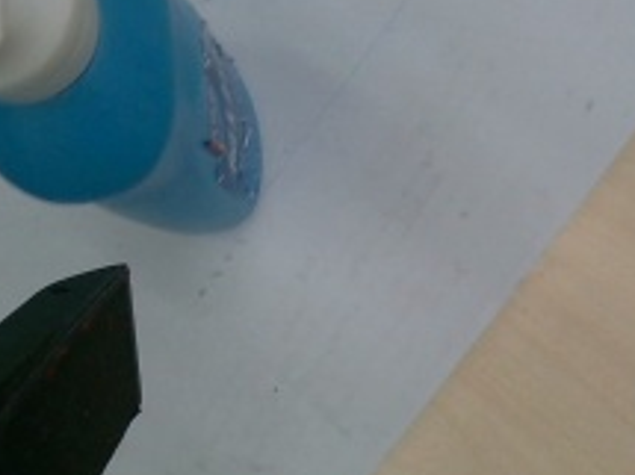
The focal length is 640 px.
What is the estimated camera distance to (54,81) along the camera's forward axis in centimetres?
12.7

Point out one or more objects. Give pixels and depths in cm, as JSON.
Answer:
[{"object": "blue bottle", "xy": [101, 69], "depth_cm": 13.7}]

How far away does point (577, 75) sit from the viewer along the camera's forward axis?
30.3 centimetres

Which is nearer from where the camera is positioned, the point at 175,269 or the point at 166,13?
the point at 166,13

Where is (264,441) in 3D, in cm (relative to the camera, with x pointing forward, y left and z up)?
(30.3, 2.5, -9.7)

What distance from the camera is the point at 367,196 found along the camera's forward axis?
305 mm

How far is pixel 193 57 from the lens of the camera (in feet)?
0.578

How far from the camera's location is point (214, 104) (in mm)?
202

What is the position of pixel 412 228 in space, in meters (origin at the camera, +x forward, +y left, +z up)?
(0.303, -0.045, 0.004)

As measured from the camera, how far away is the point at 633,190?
307mm

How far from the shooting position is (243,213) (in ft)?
0.941

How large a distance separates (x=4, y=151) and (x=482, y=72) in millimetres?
226

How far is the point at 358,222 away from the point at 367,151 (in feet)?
0.111

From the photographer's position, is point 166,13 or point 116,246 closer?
point 166,13

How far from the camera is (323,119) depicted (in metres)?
0.307

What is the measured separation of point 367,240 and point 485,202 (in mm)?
59

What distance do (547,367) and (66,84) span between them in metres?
0.257
